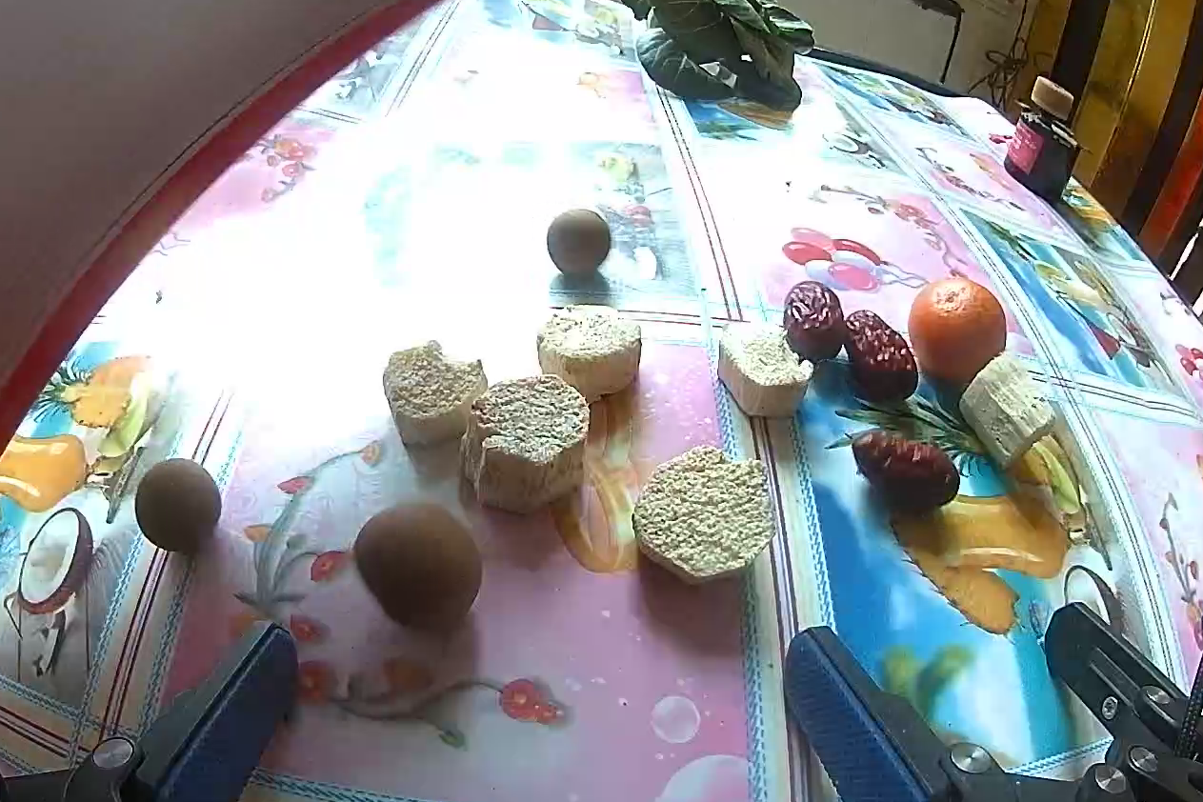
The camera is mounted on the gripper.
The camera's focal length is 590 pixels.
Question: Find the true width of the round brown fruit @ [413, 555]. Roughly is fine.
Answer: 23 mm

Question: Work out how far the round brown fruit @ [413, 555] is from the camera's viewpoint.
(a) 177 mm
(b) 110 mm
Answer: (b) 110 mm

